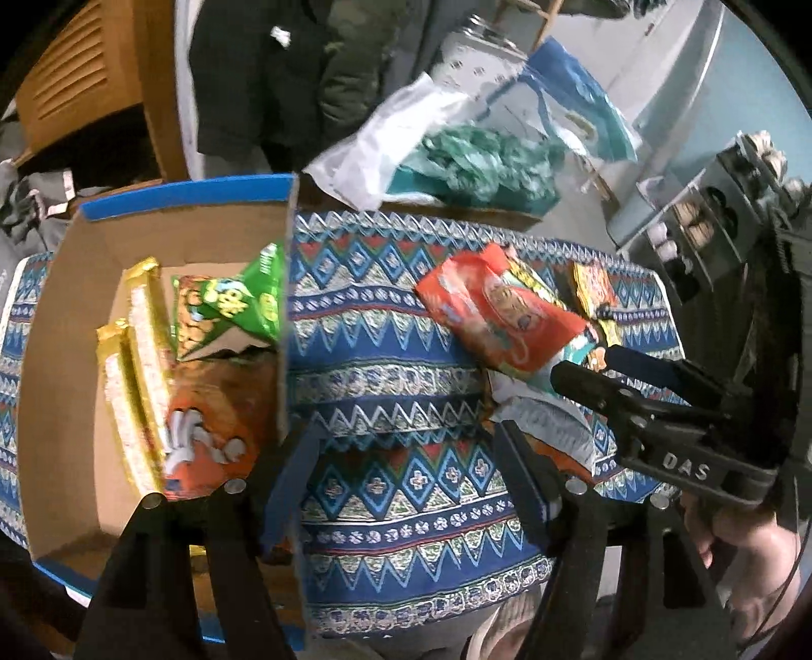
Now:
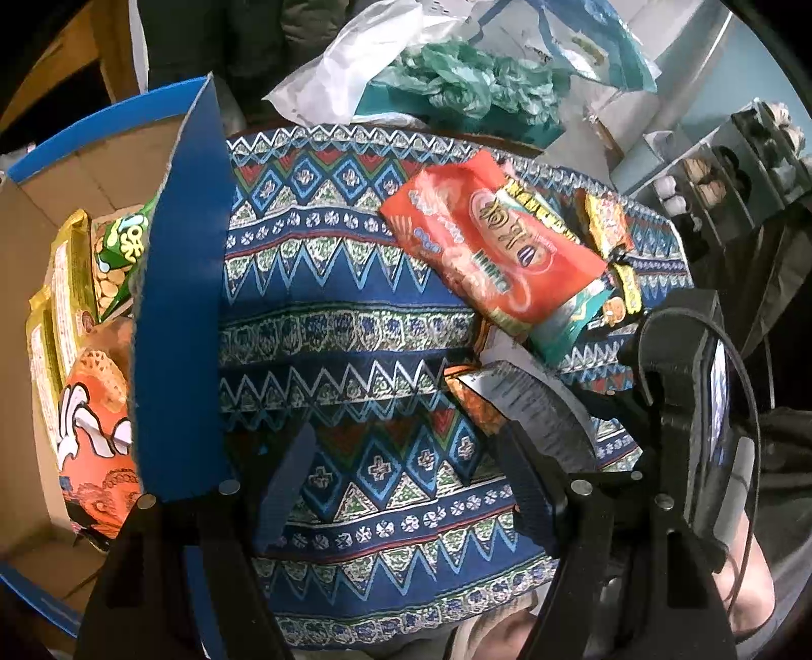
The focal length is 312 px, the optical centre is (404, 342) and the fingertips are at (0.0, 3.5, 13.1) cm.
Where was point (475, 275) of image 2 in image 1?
[486, 338]
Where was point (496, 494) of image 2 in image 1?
[504, 503]
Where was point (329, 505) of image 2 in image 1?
[381, 507]
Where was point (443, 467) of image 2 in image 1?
[464, 481]
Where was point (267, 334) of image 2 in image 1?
[335, 381]
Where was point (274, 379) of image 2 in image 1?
[341, 414]
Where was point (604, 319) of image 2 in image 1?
[589, 366]
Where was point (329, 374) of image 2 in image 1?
[384, 411]
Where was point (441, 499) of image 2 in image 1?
[463, 505]
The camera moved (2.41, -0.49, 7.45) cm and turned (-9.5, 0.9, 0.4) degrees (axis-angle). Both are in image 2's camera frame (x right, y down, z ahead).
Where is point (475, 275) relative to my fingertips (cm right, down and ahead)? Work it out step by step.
Same point in image 1: (486, 338)
Lens distortion: too large to triangulate
Depth ≈ 21.2 cm
Right of the camera ≈ 5.0 cm
Down from the camera ≈ -4.7 cm
Offset = (right, down, depth) - fingertips = (5.0, -4.7, 21.2) - (0.0, 3.5, 13.1) = (5.0, -8.2, 8.1) cm
Between the fingers? no
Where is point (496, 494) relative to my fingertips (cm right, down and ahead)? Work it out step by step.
Same point in image 1: (504, 503)
Lens distortion: too large to triangulate
Depth ≈ 20.3 cm
Right of the camera ≈ 6.8 cm
Down from the camera ≈ 11.2 cm
Offset = (right, down, depth) - fingertips = (6.8, 11.2, 20.3) - (0.0, 3.5, 13.1) = (6.8, 7.7, 7.2) cm
Between the fingers? no
